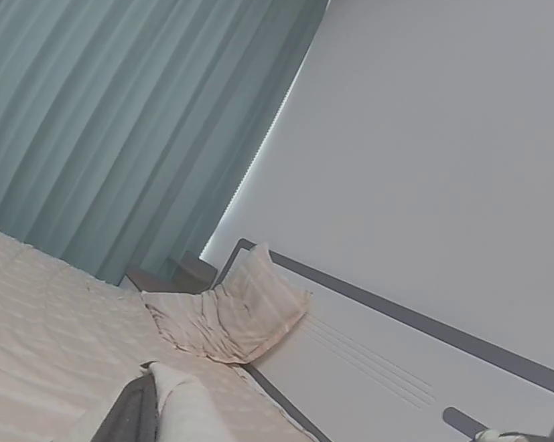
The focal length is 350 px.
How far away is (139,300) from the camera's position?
1323mm

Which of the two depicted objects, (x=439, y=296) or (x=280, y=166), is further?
(x=280, y=166)

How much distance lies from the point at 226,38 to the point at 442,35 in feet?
3.619

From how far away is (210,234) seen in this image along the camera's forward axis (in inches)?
77.53

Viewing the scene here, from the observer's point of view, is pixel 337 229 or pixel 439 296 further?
pixel 337 229

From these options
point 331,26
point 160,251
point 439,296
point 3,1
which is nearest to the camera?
point 439,296

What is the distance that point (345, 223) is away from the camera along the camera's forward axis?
133.8 cm

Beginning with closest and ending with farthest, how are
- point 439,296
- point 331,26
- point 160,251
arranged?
point 439,296 → point 160,251 → point 331,26

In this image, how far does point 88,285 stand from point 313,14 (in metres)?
2.128

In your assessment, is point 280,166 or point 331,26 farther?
point 331,26

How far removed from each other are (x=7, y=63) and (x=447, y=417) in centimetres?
201.2

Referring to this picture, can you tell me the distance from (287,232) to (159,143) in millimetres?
783

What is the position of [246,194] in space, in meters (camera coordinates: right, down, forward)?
(-0.163, -0.148, 1.930)

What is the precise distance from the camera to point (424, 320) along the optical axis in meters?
0.944

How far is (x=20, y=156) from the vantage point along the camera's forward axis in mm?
1246

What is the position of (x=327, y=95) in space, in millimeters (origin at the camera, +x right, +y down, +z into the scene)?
(282, -633, 1779)

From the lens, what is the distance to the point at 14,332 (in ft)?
1.774

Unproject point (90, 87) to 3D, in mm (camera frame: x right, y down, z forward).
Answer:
(-852, -643, 1400)

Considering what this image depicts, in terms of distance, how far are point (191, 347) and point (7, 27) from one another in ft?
5.270

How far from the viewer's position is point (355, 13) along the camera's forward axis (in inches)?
75.47

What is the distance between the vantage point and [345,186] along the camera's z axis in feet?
4.655

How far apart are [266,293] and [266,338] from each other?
0.516 feet

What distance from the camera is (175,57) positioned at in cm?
164.6
